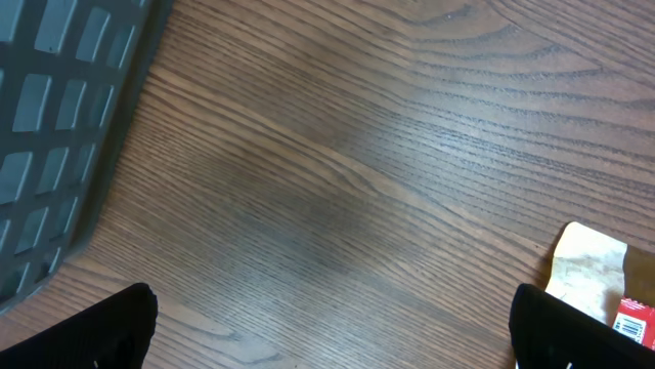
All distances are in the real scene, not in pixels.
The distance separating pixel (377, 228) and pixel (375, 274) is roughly 3.5 cm.
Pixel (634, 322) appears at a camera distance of 21.2 cm.
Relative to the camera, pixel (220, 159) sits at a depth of 24.1 cm.
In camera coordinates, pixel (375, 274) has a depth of 24.4 cm.
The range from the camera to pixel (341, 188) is 23.7 cm.
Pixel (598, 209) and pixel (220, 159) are 26.6 cm apart.
